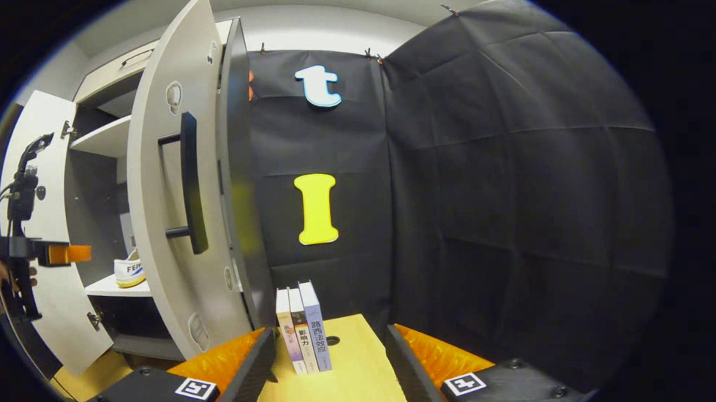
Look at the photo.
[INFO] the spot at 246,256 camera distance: 15.8 in
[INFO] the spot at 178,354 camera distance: 11.5 in
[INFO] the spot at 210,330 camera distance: 7.4 in
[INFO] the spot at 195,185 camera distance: 6.8 in
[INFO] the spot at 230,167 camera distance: 14.5 in
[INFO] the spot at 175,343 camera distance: 13.0 in
